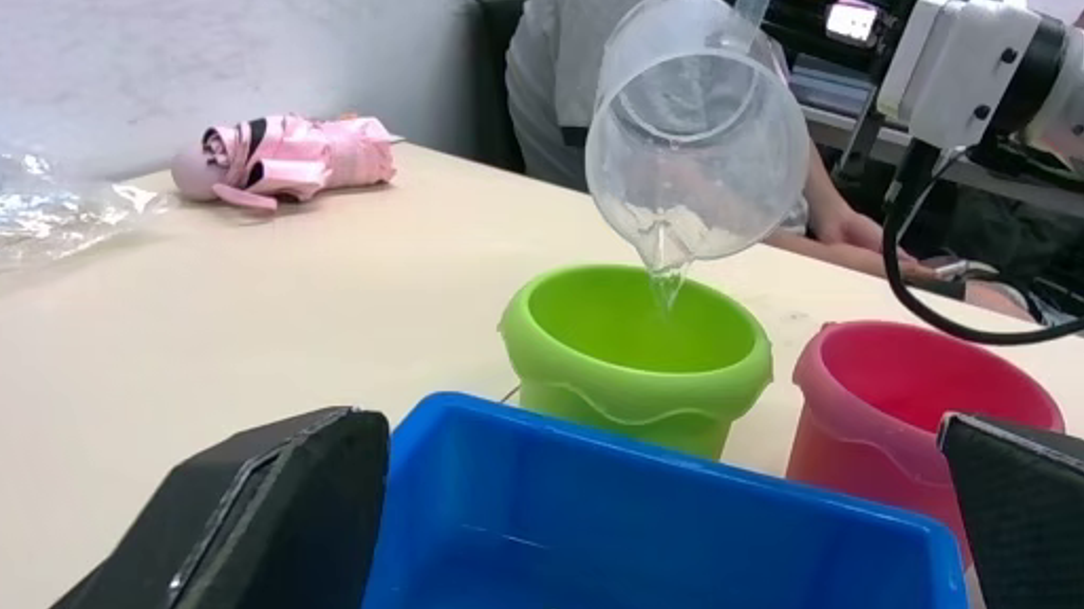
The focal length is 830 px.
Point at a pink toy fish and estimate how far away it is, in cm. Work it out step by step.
Position in the image: (252, 163)
Opposite edges: (176, 181), (392, 140)
Apparent size = √((392 − 176)² + (181 − 140)²) = 220 px
True size ≈ 17.1 cm
Depth = focal length × true size ÷ apparent size = 830 × 17.1 ÷ 220 = 64.5 cm
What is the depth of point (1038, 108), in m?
0.320
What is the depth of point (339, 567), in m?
0.082
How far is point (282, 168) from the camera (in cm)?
62.6
